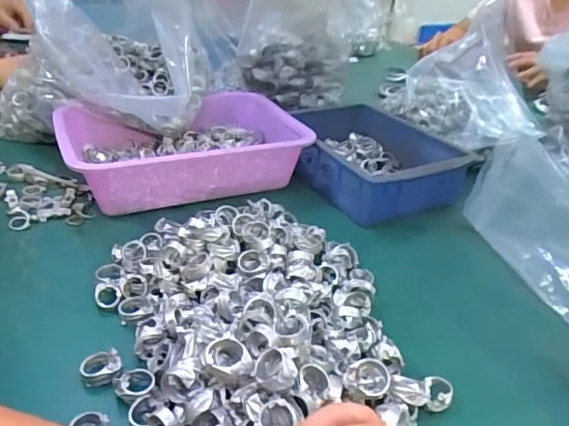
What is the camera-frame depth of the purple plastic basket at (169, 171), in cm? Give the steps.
Edge pixels: (61, 157), (315, 141)
Actual size across the line of sight ≈ 34.0 cm
Size in pixels = √((315 − 61)² + (157 − 141)²) = 255 px
Focal length ≈ 490 px
Depth = focal length × actual size ÷ size in pixels = 490 × 34.0 ÷ 255 = 65.3 cm
